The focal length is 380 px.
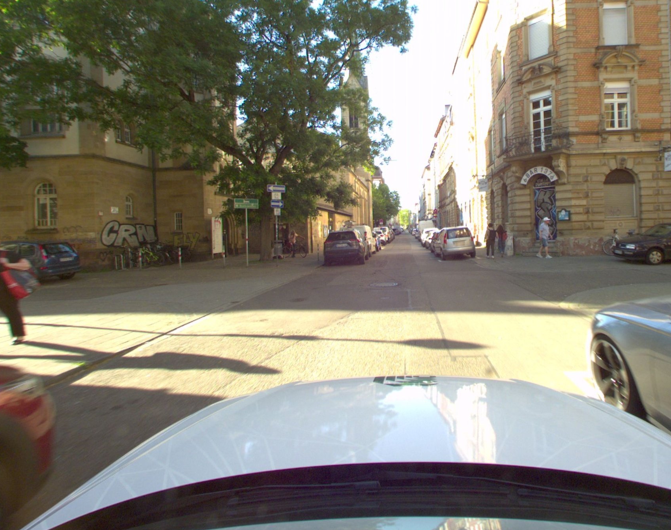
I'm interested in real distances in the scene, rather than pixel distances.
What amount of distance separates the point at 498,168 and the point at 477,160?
26.3 ft

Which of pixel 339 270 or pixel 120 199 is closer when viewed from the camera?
pixel 339 270

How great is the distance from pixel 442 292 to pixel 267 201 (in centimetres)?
1185

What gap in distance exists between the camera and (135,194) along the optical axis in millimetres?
21587

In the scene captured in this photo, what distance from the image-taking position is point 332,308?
300 inches

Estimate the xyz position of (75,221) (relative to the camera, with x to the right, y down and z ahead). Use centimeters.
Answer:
(-1139, -203, 1928)

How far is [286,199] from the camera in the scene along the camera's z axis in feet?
62.4

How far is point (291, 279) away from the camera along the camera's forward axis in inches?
531

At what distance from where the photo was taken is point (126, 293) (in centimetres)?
1189

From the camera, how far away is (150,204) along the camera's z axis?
74.5 feet

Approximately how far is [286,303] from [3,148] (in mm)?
16885

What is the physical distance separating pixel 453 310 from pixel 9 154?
2001 cm

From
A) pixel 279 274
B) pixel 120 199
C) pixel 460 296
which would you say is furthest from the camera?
pixel 120 199

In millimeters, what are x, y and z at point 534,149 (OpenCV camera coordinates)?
(9801, -5566, 17085)

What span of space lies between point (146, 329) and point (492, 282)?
7.92 meters

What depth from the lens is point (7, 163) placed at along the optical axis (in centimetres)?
1785

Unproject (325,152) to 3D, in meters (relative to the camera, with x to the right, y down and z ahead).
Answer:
(-0.33, -4.60, 15.69)

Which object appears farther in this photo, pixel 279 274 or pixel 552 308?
pixel 279 274

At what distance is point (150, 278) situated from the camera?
620 inches

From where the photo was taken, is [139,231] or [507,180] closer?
[507,180]

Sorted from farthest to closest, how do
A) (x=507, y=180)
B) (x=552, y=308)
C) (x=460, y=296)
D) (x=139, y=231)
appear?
(x=139, y=231) > (x=507, y=180) > (x=460, y=296) > (x=552, y=308)

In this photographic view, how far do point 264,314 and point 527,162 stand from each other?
1474cm

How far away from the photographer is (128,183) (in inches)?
828
